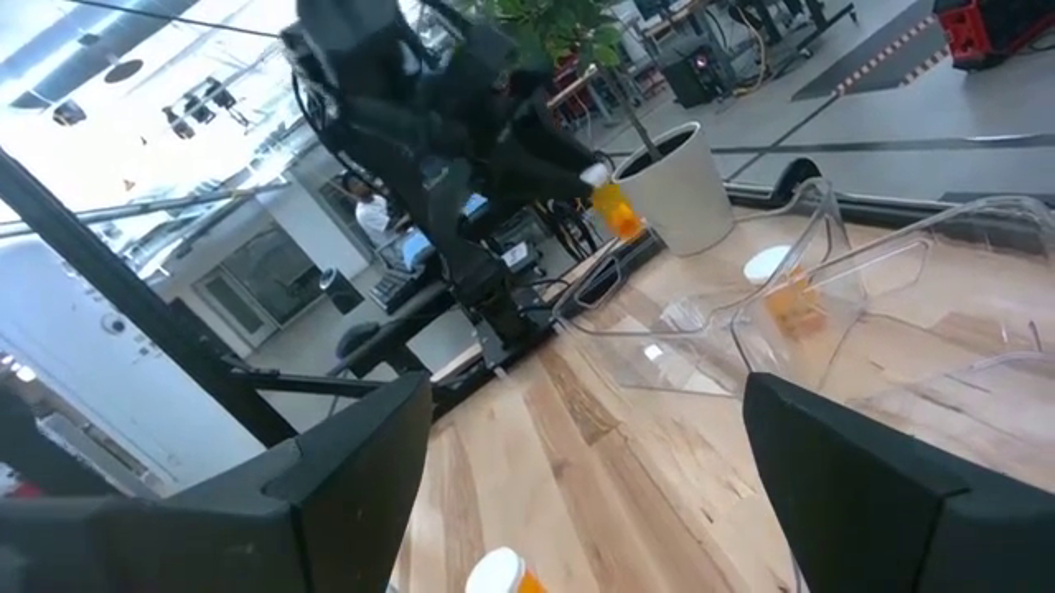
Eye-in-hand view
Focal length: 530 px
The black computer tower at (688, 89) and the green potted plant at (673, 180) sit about 4.78 m from each other.
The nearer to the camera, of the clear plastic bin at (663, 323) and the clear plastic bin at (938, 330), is the clear plastic bin at (938, 330).
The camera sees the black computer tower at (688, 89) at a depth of 4.91 m.
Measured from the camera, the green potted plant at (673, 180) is 0.66 m away.
